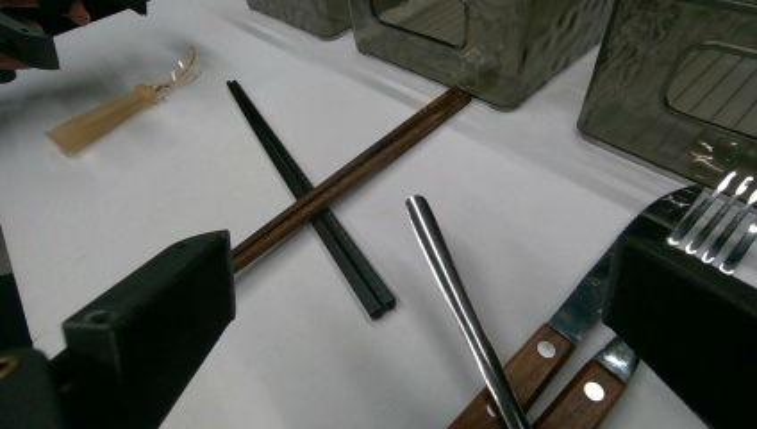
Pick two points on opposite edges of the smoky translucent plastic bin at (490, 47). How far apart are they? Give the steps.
Actual size ≈ 15.1 cm
Edge pixels: (368, 54), (582, 54)
Size in pixels = 582 - 368 = 214 px
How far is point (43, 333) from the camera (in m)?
0.183
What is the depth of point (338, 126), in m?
0.253
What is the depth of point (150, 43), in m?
0.394
